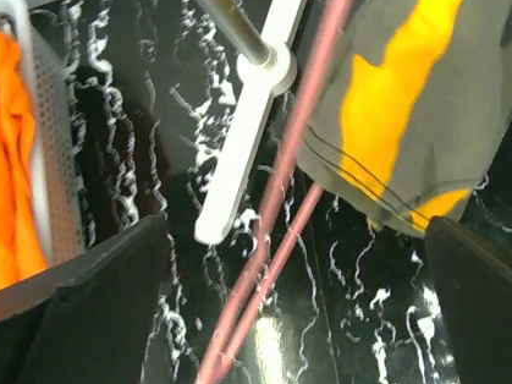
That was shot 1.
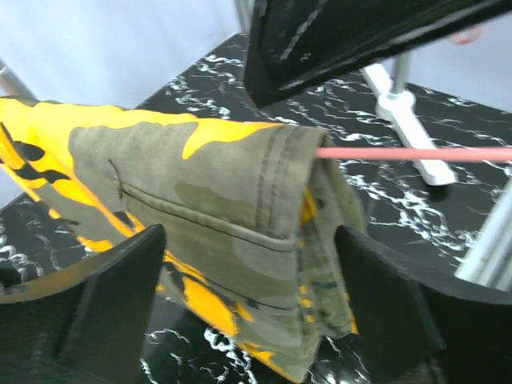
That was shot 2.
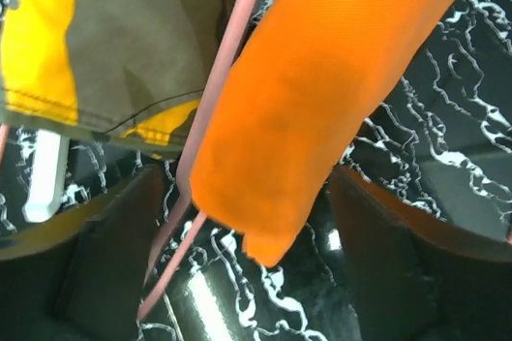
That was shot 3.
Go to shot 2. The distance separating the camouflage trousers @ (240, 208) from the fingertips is 0.021 metres.
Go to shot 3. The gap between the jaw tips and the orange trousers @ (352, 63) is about 0.072 metres.
